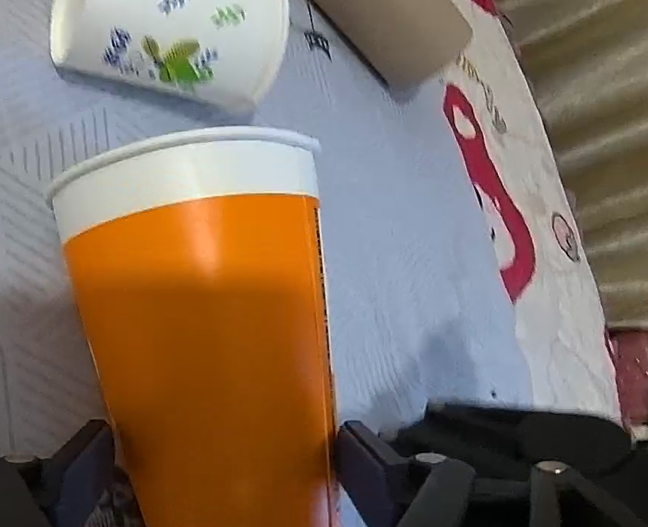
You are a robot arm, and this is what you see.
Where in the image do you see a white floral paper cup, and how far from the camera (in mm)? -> x=167, y=23, 181 millimeters
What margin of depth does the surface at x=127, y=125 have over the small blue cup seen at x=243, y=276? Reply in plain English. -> There isn't a small blue cup in this view.
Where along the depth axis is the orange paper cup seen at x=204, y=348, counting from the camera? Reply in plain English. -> The distance from the camera to the orange paper cup seen at x=204, y=348 comes out to 134 millimeters.
